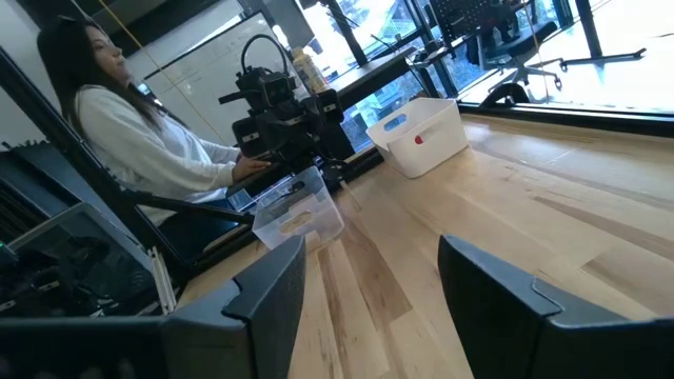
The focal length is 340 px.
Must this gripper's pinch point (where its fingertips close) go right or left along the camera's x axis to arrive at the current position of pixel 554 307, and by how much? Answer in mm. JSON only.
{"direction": "right", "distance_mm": 28}

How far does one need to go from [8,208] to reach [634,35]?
15.160 ft

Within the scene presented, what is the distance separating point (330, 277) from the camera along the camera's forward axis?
471mm

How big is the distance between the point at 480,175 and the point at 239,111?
9.520 ft

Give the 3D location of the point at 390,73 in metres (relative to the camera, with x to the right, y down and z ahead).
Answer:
(0.152, -0.385, 1.130)

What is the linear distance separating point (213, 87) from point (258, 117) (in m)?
2.770

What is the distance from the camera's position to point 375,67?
3.767 feet

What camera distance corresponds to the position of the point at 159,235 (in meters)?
0.740

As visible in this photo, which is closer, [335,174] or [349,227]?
[349,227]

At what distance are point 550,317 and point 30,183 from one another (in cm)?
327.1

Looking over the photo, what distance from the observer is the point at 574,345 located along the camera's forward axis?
5.2 cm

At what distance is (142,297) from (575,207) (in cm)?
87.1

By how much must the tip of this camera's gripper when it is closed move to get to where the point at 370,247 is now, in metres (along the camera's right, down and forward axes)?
(0.026, 0.064, 0.375)

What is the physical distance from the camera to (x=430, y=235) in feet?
1.425

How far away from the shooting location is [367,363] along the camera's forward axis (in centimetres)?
31.4

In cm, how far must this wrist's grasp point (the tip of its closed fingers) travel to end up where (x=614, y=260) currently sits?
26.4

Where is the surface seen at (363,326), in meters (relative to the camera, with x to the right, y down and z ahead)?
(0.020, 0.143, 0.355)

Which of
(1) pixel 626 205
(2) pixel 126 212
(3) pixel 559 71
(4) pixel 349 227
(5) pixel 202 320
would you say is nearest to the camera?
(5) pixel 202 320

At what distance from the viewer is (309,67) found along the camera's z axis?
1.120 m

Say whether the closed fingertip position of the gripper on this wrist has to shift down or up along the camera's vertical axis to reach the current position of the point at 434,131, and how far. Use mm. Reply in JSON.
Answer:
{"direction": "up", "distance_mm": 117}

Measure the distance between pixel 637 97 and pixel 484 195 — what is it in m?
2.352

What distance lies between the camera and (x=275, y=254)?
0.294 feet

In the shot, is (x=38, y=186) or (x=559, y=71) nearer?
(x=38, y=186)

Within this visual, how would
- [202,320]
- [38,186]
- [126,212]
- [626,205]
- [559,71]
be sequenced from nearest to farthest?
1. [202,320]
2. [626,205]
3. [126,212]
4. [38,186]
5. [559,71]

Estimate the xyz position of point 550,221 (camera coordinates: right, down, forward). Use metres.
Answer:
(0.209, 0.033, 0.344)

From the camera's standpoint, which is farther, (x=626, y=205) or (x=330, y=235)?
(x=330, y=235)

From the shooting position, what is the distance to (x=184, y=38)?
300.5 centimetres
